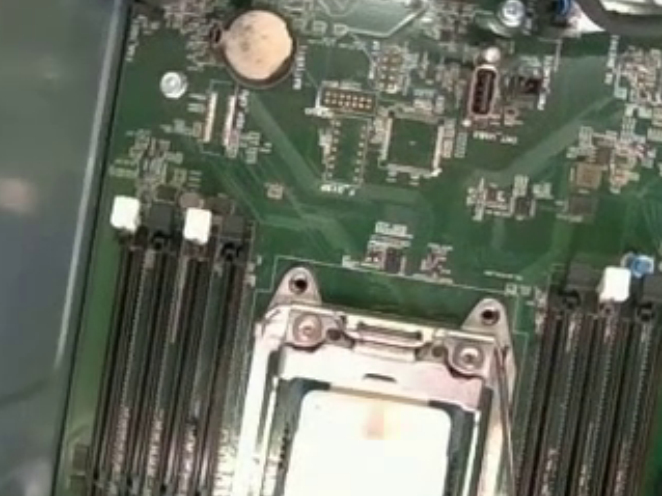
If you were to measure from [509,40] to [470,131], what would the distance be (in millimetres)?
29

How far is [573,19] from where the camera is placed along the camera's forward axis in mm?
236

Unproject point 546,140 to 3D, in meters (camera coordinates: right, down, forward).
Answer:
(0.062, -0.031, 0.239)

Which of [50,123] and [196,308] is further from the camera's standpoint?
[196,308]

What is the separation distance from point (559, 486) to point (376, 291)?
0.250ft

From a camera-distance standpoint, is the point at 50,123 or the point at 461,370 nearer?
the point at 50,123

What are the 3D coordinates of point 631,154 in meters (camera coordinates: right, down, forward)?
(0.086, -0.027, 0.238)

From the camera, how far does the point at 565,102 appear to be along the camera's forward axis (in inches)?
9.41

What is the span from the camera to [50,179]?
0.211 meters

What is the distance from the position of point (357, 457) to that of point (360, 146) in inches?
3.50

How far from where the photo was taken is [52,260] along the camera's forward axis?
0.222m

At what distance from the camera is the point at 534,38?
0.786 feet

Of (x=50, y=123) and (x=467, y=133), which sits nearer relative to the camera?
(x=50, y=123)

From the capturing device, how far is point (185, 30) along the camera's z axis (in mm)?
243

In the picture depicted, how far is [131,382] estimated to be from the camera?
9.53 inches

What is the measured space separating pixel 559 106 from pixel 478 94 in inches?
1.09

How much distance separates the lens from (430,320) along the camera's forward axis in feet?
0.779

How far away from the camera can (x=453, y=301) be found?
0.785 feet

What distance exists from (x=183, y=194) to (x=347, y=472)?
0.093 m

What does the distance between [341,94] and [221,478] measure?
0.385ft

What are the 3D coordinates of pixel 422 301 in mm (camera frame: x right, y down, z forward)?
(26, 16, 240)
